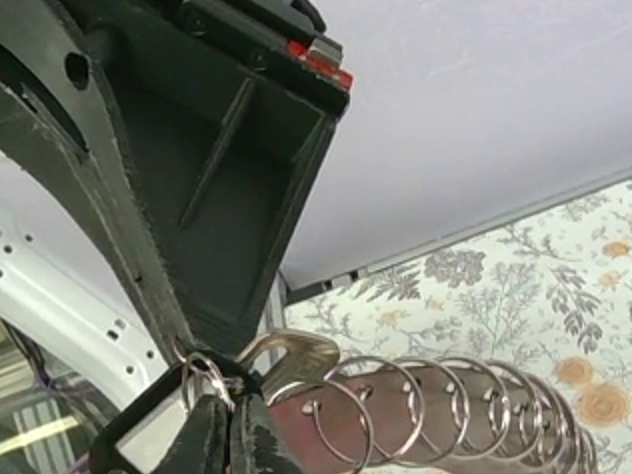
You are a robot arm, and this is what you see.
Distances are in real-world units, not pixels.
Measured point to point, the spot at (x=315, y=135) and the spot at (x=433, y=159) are 0.64m apart.
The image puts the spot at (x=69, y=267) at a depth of 0.54m.
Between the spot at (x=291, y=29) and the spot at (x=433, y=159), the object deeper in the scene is the spot at (x=433, y=159).
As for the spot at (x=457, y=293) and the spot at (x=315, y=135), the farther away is the spot at (x=457, y=293).
